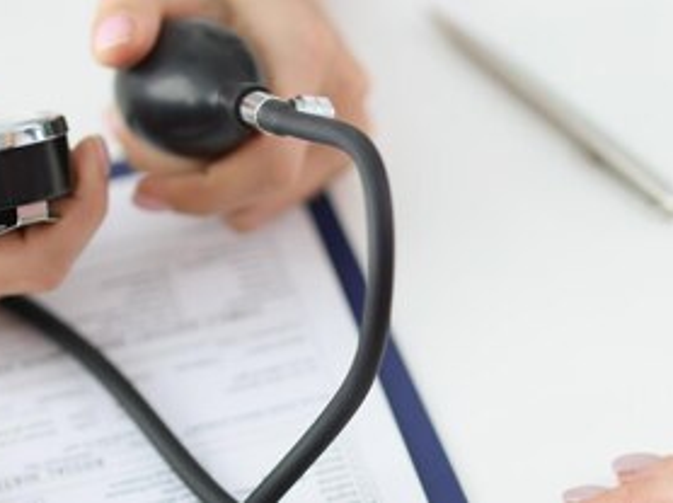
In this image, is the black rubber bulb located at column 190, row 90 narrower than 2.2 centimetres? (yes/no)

No

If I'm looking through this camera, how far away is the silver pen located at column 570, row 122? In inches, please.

36.6 inches

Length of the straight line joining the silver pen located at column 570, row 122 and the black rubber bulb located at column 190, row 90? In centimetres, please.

18.4 centimetres

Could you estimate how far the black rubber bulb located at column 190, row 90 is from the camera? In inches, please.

31.7 inches

